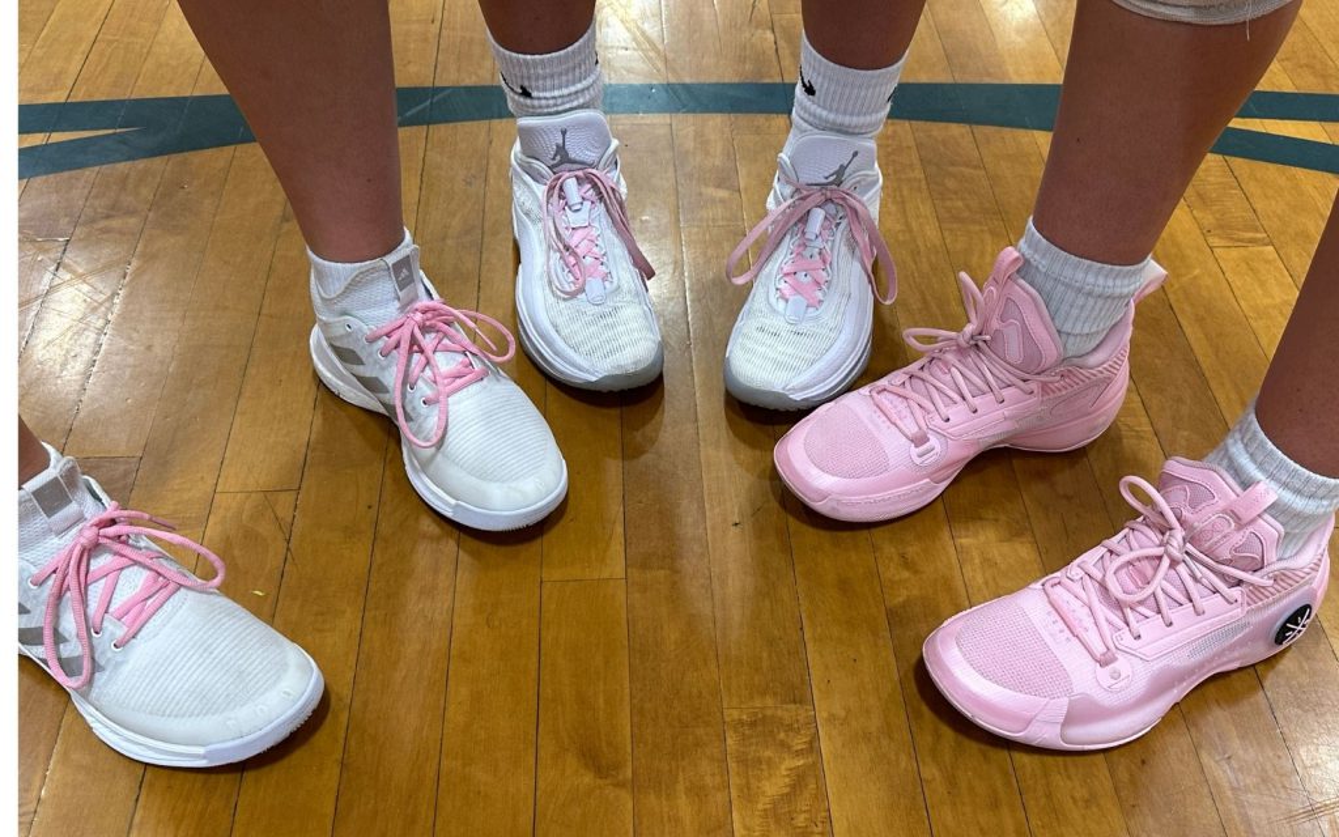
Prompt: Camera distance of the pink sneaker at pixel (957, 403) (meters)? Digits only.
Response: 0.96

Prompt: Do you know how wide the white sneaker at pixel (149, 632) is (meters)? Digits only.
Response: 0.12

Prompt: Before the grasp: does the pink sneaker at pixel (957, 403) fit within a 0.044 m grip aperture?
Response: No.

Prompt: Please compute the straight-line distance between the rubber outsole at pixel (901, 510) and the pink mesh upper at pixel (1011, 651). Give it in meters. Digits only.
Response: 0.14

